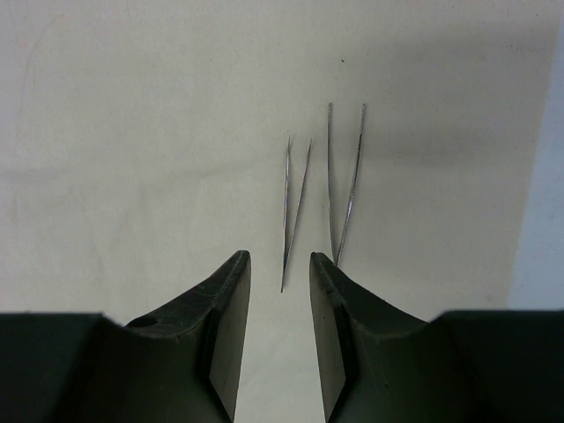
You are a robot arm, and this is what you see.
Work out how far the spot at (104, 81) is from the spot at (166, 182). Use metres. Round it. Roughly 0.08 metres in a straight line.
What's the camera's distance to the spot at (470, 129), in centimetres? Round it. Around 21 centimetres.
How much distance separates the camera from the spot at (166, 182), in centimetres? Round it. The spot at (166, 182) sits about 25 centimetres away.
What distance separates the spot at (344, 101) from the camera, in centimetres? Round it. It's roughly 21 centimetres from the lens.
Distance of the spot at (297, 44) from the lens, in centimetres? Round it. The depth is 20 centimetres.
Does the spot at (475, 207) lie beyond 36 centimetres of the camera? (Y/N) N
